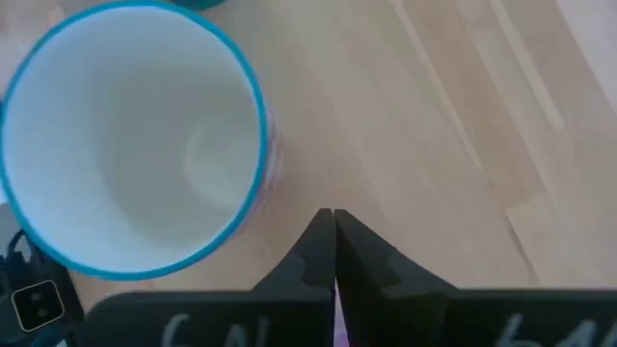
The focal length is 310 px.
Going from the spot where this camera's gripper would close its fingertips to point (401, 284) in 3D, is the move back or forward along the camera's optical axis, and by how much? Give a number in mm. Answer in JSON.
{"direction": "back", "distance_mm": 50}

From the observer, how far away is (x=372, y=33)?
34.2 centimetres

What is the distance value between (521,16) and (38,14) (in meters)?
0.556

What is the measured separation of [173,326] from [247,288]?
33.0 centimetres

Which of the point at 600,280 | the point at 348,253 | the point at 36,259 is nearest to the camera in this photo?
the point at 348,253

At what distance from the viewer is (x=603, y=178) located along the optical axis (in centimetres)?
31.5

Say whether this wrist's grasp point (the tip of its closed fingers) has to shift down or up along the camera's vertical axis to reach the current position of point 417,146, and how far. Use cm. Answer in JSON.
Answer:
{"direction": "up", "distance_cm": 4.8}

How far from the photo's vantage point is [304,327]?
0.034 metres

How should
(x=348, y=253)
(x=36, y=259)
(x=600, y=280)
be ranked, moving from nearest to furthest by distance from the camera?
(x=348, y=253) → (x=600, y=280) → (x=36, y=259)

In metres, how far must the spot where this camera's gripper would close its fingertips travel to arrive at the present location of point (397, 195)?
0.239

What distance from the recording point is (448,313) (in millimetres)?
38

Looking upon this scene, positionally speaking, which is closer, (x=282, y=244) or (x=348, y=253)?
(x=348, y=253)

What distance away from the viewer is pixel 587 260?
1.028 ft

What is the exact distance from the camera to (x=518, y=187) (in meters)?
0.322

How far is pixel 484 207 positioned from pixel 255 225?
9.57 inches

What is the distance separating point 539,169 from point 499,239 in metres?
0.084

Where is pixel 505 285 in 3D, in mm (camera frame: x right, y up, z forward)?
(205, -115, 319)

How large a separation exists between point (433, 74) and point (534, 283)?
24.1 centimetres

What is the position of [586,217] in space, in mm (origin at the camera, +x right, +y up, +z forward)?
(285, -44, 315)

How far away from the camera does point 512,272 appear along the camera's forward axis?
0.319 meters

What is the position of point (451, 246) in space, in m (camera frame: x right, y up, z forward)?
(0.152, -0.075, 0.325)

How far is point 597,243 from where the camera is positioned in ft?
1.027

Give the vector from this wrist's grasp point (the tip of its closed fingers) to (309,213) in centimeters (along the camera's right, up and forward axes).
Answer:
(-0.7, -2.4, 23.0)

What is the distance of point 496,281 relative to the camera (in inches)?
12.61

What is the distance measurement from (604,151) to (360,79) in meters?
0.260
